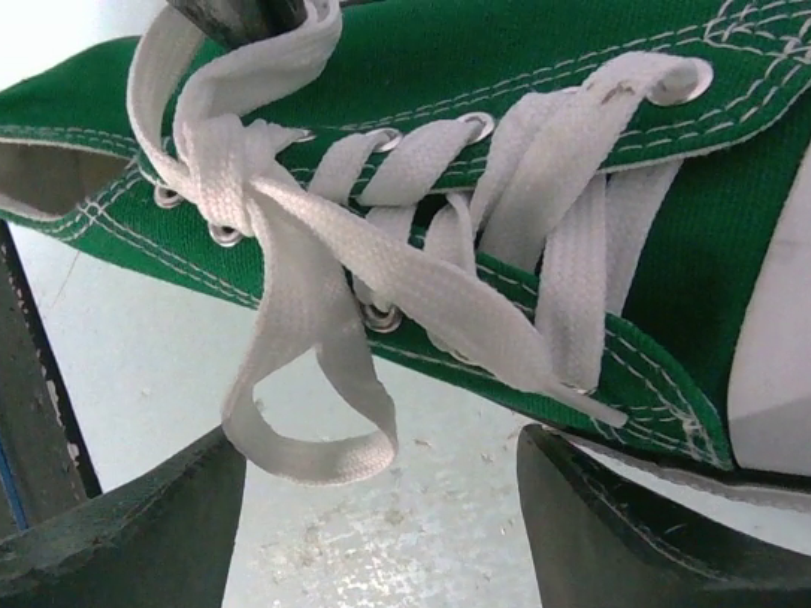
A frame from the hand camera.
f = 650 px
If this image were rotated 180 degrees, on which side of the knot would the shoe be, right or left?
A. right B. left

B

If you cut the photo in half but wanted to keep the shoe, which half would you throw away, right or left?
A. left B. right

A

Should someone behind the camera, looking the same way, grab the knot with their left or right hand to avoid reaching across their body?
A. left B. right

A

